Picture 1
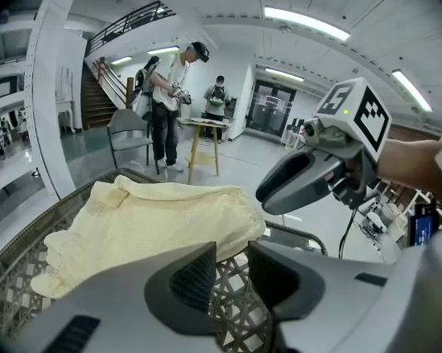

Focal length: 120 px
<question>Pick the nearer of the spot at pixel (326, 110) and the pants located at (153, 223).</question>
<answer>spot at pixel (326, 110)</answer>
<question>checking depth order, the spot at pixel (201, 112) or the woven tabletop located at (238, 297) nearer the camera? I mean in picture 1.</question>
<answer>woven tabletop located at (238, 297)</answer>
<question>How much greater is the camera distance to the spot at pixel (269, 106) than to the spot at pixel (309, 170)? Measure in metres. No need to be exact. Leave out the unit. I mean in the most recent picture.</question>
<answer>4.4</answer>
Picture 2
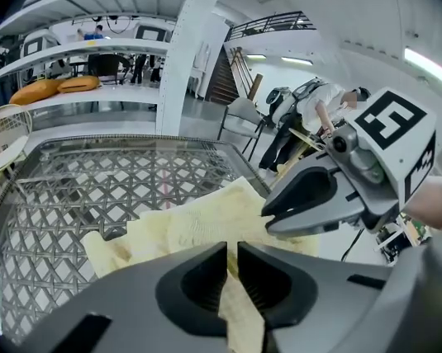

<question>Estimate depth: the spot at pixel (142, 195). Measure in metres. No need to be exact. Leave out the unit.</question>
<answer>0.2</answer>
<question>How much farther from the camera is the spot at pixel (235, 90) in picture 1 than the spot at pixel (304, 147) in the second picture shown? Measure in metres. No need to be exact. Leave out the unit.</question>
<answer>2.0</answer>
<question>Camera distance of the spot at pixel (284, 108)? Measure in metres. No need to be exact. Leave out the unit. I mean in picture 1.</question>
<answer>4.3</answer>
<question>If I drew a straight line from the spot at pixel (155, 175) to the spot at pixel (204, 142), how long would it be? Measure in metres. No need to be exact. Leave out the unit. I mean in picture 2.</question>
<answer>0.2</answer>
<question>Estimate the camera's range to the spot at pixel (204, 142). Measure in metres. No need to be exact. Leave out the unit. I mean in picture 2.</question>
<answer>0.4</answer>
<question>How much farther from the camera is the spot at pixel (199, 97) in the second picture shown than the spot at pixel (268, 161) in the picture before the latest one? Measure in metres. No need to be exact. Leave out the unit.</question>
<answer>0.6</answer>
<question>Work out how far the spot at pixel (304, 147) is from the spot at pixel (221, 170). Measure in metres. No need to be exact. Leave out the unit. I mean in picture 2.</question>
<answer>1.2</answer>
